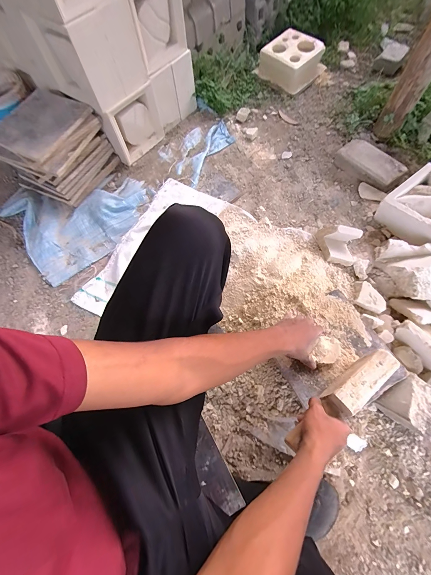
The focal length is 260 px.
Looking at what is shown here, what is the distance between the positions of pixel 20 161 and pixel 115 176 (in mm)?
280

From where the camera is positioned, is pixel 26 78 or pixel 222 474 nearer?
pixel 222 474

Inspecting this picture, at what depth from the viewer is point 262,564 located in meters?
0.264

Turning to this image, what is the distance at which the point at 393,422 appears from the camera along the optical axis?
600 millimetres

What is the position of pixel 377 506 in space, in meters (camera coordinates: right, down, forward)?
(0.342, 0.460, 0.541)

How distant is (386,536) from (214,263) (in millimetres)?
660

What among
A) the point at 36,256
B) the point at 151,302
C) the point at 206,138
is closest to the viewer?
the point at 151,302

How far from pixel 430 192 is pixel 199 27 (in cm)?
105.6

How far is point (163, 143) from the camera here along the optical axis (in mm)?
1033

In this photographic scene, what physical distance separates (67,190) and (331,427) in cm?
98.1

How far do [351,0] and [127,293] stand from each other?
1952mm

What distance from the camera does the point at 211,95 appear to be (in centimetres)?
107.6

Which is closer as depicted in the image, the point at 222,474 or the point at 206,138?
the point at 222,474

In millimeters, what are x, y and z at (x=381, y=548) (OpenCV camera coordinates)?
(331, 519, 511)

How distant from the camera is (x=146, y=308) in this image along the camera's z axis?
1.081 feet

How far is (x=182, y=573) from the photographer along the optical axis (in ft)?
0.917

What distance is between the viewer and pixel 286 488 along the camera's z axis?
35.2 centimetres

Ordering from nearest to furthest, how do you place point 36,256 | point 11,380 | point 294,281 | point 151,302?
point 11,380 < point 151,302 < point 294,281 < point 36,256

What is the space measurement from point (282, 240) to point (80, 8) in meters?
0.799

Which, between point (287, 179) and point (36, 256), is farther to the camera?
point (287, 179)

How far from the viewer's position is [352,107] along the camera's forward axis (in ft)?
3.468

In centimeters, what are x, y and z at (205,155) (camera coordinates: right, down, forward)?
(-3.8, -51.7, 100.9)

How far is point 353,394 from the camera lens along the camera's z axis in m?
0.464
